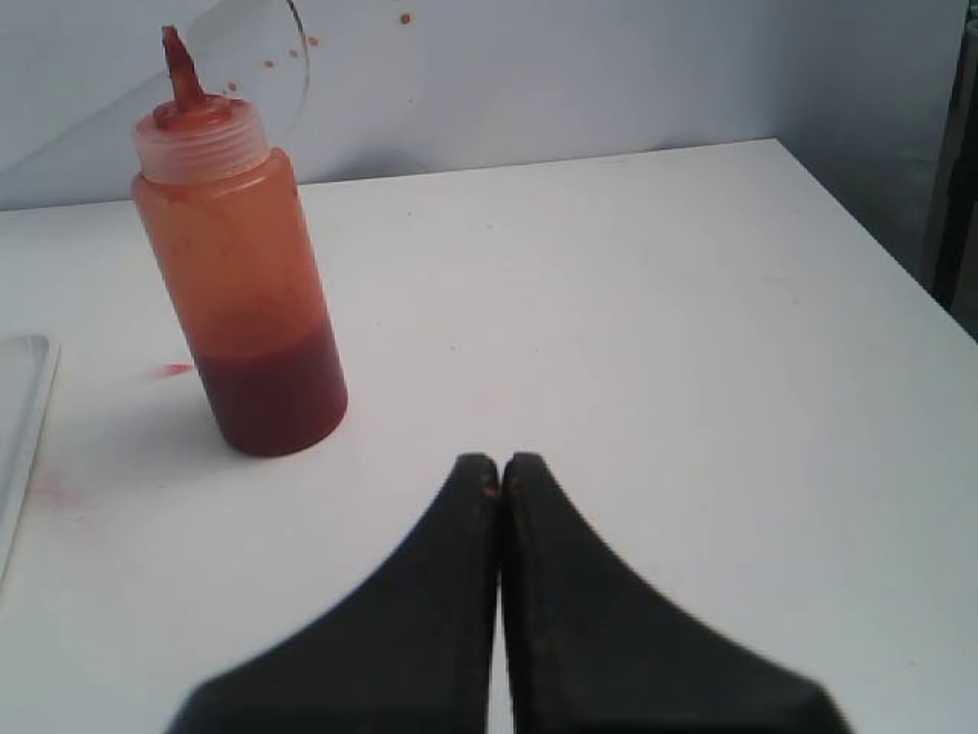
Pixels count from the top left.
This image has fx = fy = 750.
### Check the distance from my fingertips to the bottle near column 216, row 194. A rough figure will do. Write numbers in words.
Twenty-five centimetres.

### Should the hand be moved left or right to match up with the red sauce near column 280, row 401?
Left.

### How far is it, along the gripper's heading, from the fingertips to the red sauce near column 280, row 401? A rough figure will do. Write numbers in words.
Twenty-five centimetres.

